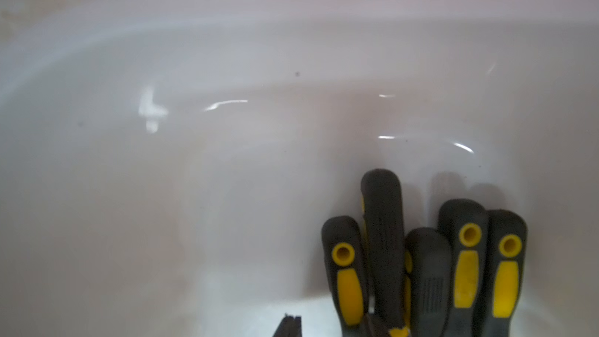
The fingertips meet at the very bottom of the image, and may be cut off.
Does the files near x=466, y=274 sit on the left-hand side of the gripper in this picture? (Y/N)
N
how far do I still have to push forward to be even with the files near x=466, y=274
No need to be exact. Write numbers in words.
twelve millimetres
